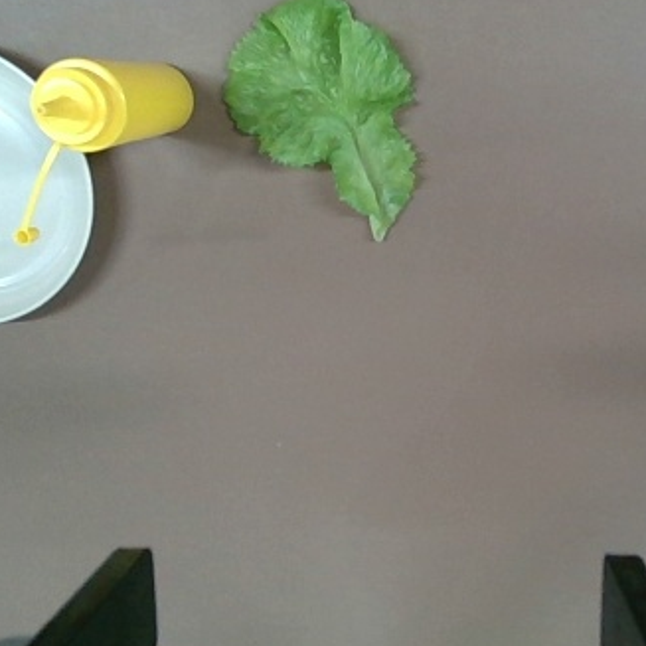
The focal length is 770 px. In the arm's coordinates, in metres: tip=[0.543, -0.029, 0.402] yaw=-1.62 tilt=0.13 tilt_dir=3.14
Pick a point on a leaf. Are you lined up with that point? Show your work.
Leaf: pixel (319, 87)
Spot straight below the gripper: (411, 241)
Error right in the picture ~ -0.060 m
Error up in the picture ~ 0.108 m
Picture right, in the arm's axes = (cos(yaw), sin(yaw)) = (cos(-1.62), sin(-1.62)) = (-0.049, -0.999)
Picture up, in the arm's axes = (-sin(yaw), cos(yaw)) = (0.999, -0.049)
Move = error right * picture right + error up * picture up = -0.060 * (-0.049, -0.999) + 0.108 * (0.999, -0.049) = (0.111, 0.055) m
New position = tip + move = (0.543, -0.029) + (0.111, 0.055) = (0.654, 0.026) m
Distance to move = sqrt(0.111**2 + 0.055**2) = 0.124 m
Lined up (within 0.02 m)? 0.124 >= 0.02, so no
